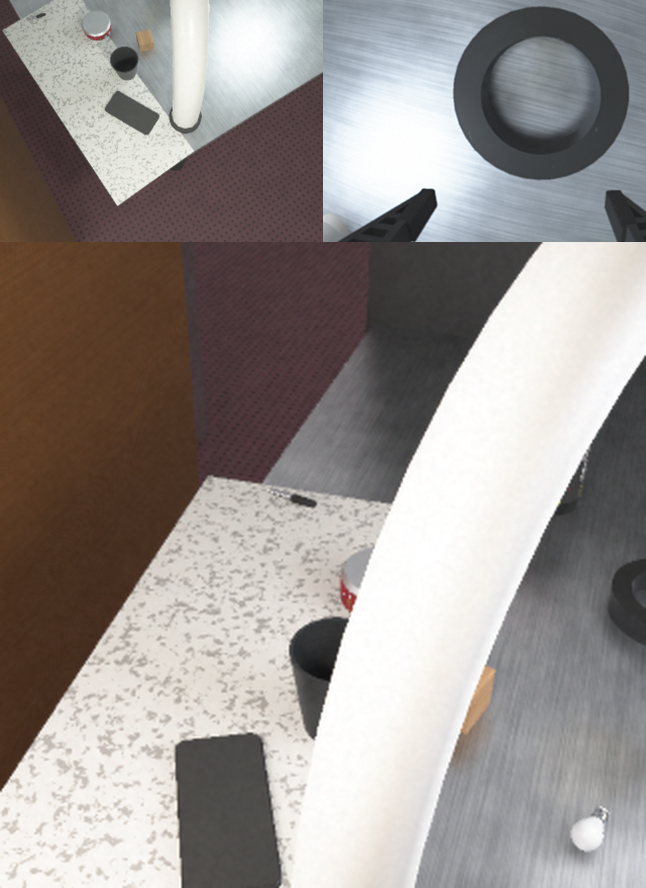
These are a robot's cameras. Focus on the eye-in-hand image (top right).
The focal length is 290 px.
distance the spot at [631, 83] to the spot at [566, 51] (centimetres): 5.2
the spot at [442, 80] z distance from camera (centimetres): 21.5
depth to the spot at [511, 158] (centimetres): 19.3
